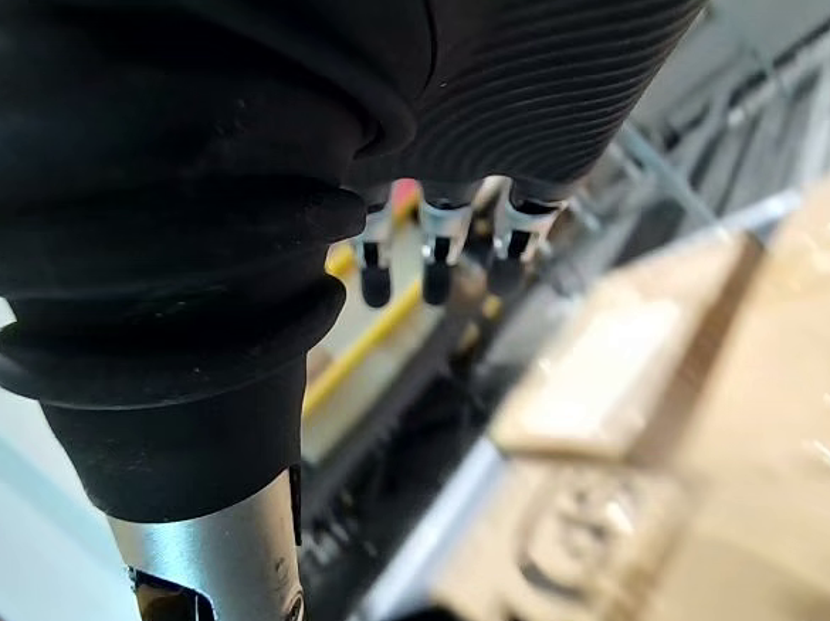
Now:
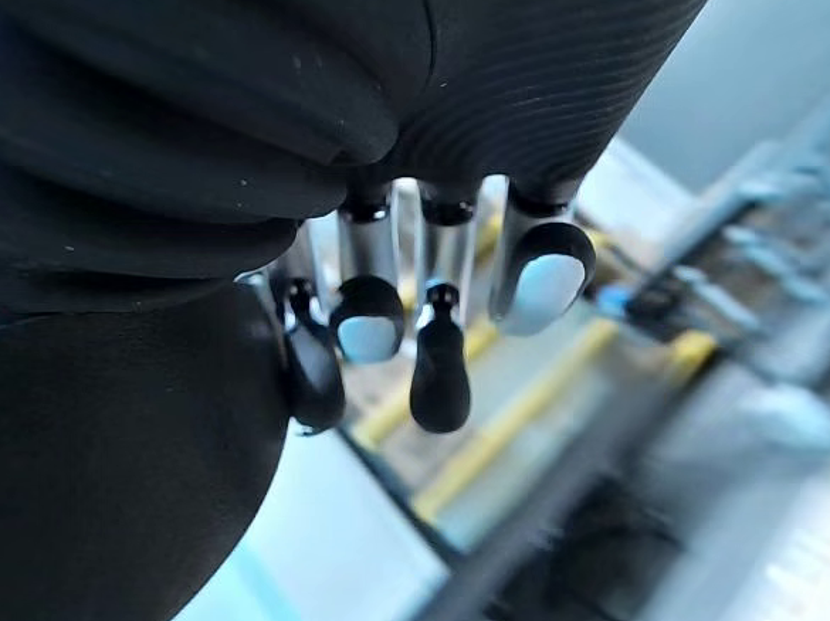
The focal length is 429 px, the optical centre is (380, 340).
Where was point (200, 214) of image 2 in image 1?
on the gripper
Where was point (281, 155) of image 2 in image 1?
on the gripper
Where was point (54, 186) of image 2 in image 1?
on the gripper
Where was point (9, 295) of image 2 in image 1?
on the gripper
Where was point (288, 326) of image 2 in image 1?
moved
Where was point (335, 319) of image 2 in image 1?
moved
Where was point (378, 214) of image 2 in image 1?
on the gripper
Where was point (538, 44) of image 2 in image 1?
on the gripper
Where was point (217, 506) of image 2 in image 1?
on the gripper
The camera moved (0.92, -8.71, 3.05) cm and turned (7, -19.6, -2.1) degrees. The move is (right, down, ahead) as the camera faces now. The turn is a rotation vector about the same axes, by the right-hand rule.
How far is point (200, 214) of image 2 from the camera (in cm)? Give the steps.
Match in image 1: it moves with the camera, so can't triangulate
Estimated depth ≈ 5.9 cm
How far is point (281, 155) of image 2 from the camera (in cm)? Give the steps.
Match in image 1: it moves with the camera, so can't triangulate
Estimated depth ≈ 6.2 cm
